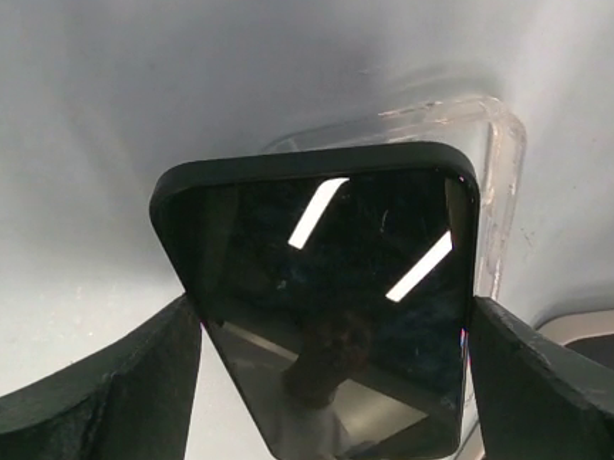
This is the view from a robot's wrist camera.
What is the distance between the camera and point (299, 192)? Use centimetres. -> About 12.0 centimetres from the camera.
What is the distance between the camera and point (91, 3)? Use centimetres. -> About 11.2 centimetres from the camera.
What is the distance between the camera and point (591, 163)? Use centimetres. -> About 17.8 centimetres from the camera.
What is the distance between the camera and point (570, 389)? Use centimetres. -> About 8.1 centimetres from the camera.
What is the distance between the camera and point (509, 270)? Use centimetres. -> About 20.1 centimetres from the camera.
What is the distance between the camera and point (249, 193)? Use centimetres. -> About 12.1 centimetres from the camera.
